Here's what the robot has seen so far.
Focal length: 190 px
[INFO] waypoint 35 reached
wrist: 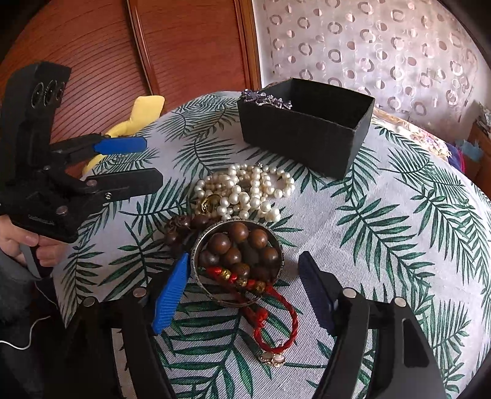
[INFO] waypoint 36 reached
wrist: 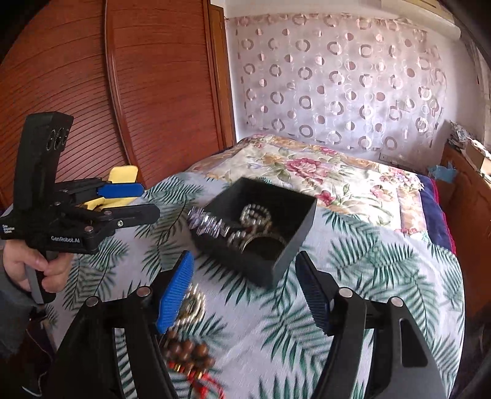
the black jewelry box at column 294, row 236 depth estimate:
198 mm
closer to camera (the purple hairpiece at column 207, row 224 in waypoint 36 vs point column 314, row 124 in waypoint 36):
The purple hairpiece at column 207, row 224 in waypoint 36
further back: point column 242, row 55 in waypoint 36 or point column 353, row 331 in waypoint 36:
Point column 242, row 55 in waypoint 36
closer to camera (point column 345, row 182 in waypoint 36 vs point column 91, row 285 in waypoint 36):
Point column 91, row 285 in waypoint 36
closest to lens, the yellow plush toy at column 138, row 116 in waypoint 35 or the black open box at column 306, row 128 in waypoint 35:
The black open box
